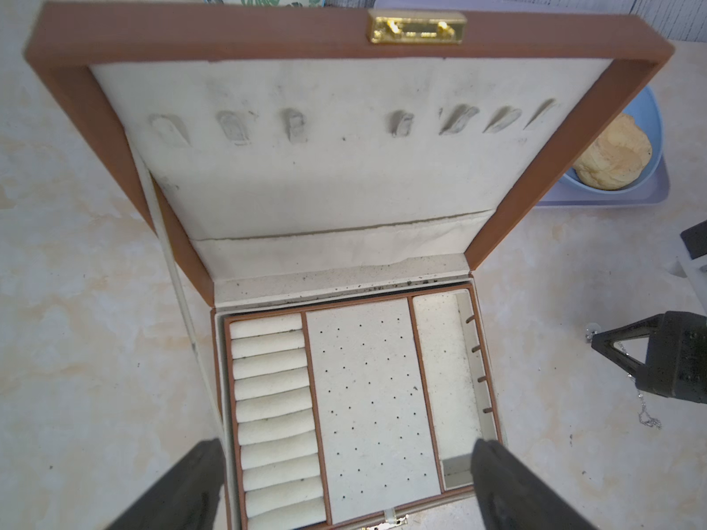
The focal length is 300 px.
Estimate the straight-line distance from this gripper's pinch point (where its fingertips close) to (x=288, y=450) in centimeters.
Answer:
13.6

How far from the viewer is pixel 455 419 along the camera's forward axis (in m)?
0.249

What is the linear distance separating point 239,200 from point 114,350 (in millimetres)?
203

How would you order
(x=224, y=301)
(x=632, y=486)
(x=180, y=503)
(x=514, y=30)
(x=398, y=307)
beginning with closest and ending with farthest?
(x=180, y=503), (x=514, y=30), (x=224, y=301), (x=398, y=307), (x=632, y=486)

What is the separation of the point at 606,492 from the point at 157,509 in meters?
0.448

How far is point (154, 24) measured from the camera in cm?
9.6

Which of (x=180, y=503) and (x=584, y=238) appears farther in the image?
(x=584, y=238)

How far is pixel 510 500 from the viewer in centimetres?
7.1

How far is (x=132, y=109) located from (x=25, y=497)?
1.021 feet

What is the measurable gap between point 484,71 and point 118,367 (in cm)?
33.3

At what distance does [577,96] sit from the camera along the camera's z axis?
159 millimetres

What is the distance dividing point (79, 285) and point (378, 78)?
1.001 feet

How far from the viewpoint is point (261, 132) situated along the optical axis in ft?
0.440

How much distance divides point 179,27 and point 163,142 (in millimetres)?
46

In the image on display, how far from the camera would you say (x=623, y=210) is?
0.406 metres

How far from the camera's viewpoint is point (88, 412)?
0.238m

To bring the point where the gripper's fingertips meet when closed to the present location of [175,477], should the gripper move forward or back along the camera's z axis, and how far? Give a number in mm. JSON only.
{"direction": "back", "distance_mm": 24}

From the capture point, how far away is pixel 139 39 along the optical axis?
0.306 feet

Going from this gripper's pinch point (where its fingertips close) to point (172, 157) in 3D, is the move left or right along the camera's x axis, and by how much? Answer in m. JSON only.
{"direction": "left", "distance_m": 0.078}

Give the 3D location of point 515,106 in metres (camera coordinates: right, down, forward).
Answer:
(0.079, -0.073, 0.154)

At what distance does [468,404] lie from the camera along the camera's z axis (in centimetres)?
25.5

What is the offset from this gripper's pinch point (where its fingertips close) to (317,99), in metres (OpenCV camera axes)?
(-0.011, -0.120, 0.035)

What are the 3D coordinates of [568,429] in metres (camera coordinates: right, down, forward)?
(0.233, 0.168, 0.326)

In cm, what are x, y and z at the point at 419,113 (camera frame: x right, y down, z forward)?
(3.1, -6.6, 14.6)

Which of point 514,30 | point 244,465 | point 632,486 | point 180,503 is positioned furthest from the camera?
point 632,486

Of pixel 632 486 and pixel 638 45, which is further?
pixel 632 486

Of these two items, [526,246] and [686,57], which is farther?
[686,57]
